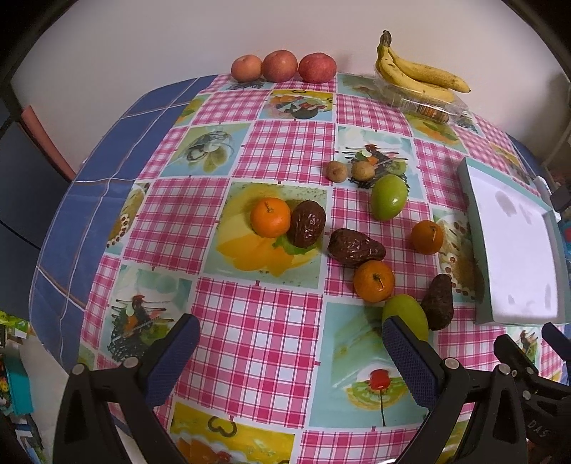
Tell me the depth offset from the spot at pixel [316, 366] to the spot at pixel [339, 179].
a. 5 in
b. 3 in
b. 3 in

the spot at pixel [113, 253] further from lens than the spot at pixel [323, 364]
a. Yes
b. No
a. Yes

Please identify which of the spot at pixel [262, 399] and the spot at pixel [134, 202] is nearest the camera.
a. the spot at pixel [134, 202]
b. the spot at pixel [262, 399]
b. the spot at pixel [262, 399]

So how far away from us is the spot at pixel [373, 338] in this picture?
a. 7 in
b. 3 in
a. 7 in

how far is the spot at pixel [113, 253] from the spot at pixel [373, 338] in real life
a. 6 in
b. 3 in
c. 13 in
c. 13 in

